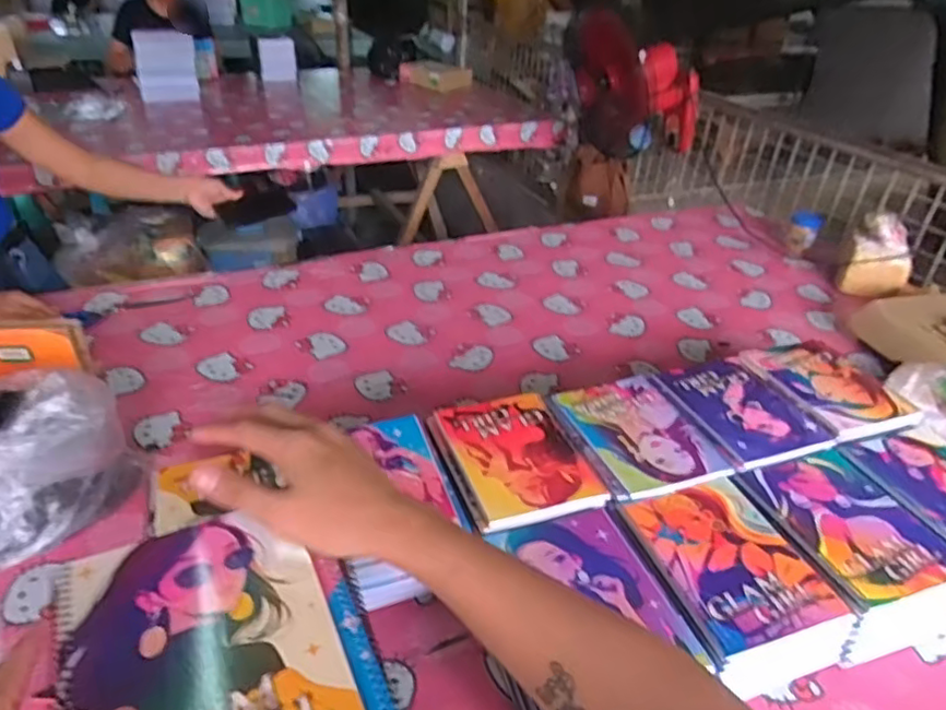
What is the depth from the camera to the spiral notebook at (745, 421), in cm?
88.4
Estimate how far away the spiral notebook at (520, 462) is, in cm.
78.9
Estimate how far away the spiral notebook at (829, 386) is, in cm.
94.0
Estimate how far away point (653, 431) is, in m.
0.832
